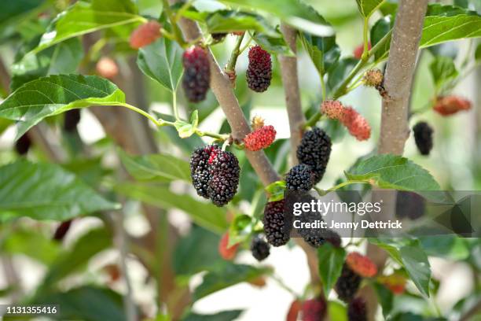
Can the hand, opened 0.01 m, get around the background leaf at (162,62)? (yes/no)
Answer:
No
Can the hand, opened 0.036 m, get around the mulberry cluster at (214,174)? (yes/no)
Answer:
Yes
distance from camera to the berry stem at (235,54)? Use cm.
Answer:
39.4 cm
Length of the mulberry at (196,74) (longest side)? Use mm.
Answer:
22 mm
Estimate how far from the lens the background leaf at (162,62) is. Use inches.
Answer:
17.3 in
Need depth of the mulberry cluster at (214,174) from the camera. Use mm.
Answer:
385 mm
